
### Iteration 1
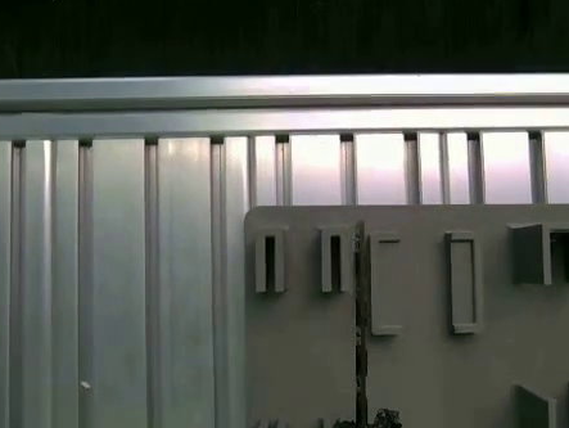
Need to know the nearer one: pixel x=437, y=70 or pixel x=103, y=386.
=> pixel x=103, y=386
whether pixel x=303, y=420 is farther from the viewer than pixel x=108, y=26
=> no

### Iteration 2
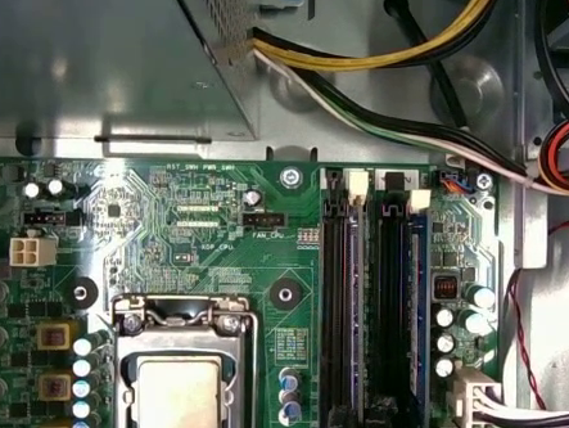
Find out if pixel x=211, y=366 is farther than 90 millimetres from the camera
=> yes
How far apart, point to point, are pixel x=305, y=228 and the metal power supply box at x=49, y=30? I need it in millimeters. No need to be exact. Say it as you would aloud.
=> one hundred fourteen millimetres
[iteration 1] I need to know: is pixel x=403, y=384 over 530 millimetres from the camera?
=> no
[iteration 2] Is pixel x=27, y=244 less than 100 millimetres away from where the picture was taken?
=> no
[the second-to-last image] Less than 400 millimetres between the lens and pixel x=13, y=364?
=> yes
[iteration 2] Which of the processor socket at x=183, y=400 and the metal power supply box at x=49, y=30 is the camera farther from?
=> the processor socket
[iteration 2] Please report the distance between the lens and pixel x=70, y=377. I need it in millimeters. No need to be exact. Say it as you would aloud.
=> one hundred eighty-four millimetres
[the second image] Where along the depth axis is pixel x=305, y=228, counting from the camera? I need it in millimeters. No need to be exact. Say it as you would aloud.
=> one hundred eighty-nine millimetres
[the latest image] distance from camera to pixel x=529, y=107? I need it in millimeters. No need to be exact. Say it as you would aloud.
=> one hundred ninety-three millimetres
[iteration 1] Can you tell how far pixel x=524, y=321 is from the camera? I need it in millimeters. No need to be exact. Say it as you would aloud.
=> two hundred ninety-three millimetres
